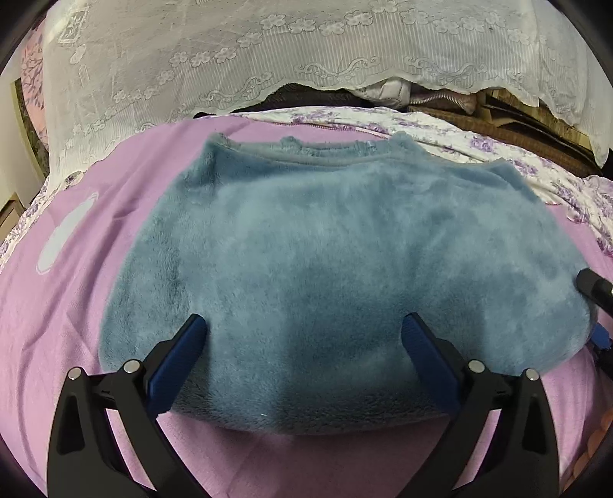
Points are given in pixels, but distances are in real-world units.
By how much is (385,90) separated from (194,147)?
0.377 metres

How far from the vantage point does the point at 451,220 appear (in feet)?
0.432

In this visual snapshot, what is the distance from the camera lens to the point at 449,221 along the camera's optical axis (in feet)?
0.431

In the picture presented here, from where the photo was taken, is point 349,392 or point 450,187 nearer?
point 349,392

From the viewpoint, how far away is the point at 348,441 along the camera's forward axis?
79mm

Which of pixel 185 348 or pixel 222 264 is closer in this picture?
pixel 185 348

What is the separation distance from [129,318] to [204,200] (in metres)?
0.105

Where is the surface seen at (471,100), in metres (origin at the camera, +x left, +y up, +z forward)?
(-0.364, 0.327, 0.334)

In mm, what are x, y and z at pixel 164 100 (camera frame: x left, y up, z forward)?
(356, 388, 434)

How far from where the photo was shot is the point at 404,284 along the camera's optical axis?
0.114 metres

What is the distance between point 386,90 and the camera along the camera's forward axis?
0.374m

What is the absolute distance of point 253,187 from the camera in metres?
0.177

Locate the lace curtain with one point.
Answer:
(268, 49)

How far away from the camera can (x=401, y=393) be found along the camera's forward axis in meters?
0.085

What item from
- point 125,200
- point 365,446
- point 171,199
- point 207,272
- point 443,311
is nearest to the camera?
point 365,446

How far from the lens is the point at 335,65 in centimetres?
36.5

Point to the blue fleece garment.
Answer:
(337, 276)

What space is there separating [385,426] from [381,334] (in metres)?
0.046

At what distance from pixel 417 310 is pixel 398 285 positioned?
17 mm
